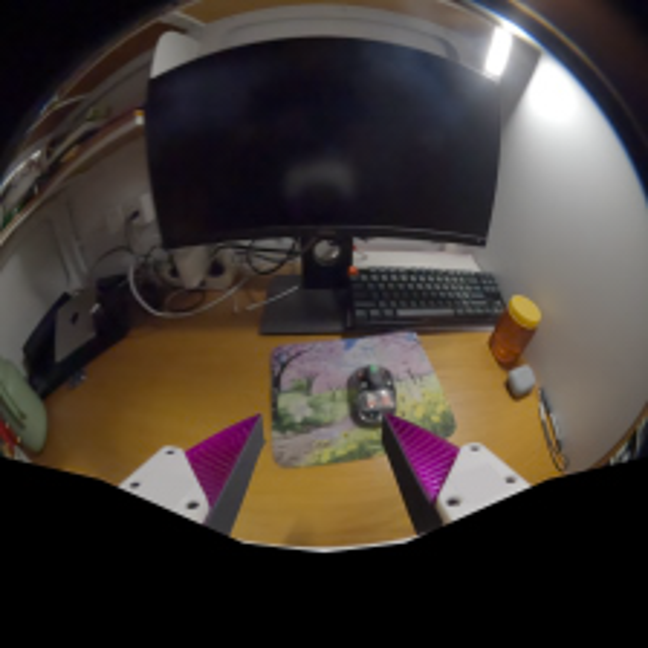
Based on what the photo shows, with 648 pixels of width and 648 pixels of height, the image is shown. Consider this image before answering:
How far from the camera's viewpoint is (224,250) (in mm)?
562

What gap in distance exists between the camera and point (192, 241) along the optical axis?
1.144 feet

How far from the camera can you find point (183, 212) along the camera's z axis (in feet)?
1.04

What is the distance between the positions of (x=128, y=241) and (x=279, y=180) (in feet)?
2.00

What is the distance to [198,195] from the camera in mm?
303

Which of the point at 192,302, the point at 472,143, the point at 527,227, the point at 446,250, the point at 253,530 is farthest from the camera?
the point at 446,250

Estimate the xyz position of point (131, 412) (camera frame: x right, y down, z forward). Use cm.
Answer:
(-33.6, 15.6, 32.1)

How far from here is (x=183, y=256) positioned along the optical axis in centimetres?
47.9

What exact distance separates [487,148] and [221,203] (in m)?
0.42

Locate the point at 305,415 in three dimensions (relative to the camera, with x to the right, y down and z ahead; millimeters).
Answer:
(-27, 131, 344)

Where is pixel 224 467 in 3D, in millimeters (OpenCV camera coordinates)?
(-45, 64, 93)

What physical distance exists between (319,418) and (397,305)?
0.24 metres

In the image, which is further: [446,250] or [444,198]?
[446,250]

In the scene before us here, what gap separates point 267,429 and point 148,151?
46.2 centimetres

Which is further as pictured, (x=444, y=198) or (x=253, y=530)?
(x=444, y=198)

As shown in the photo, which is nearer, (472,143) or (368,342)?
(472,143)

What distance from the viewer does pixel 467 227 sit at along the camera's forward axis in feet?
1.13

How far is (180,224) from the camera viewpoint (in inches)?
12.94

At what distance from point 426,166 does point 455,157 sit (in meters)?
0.05

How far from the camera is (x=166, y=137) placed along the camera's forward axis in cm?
23.1

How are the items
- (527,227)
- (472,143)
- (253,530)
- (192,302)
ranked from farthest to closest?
1. (192,302)
2. (527,227)
3. (472,143)
4. (253,530)

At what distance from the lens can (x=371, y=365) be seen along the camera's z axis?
37.1 centimetres

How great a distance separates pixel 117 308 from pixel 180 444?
1.410 ft
